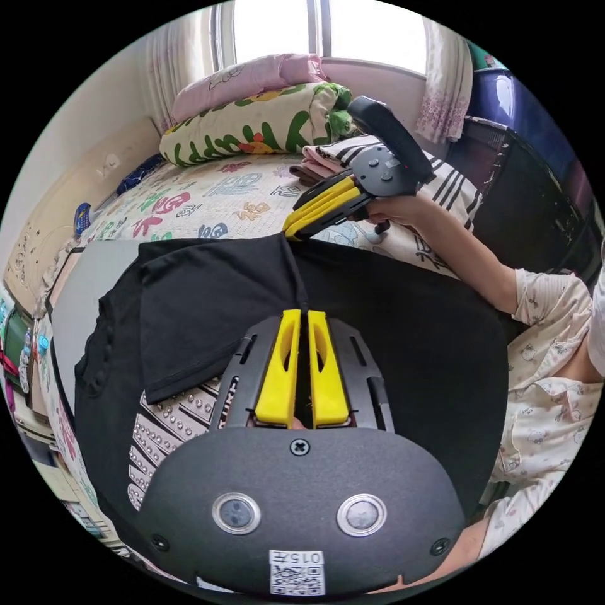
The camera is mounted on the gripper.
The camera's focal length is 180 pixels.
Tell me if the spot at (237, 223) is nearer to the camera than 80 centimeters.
yes

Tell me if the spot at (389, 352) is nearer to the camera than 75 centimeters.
yes

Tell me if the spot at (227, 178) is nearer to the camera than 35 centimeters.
no

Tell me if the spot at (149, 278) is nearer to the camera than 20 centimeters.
no

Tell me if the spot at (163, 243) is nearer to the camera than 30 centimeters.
no

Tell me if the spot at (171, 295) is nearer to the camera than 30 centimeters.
no

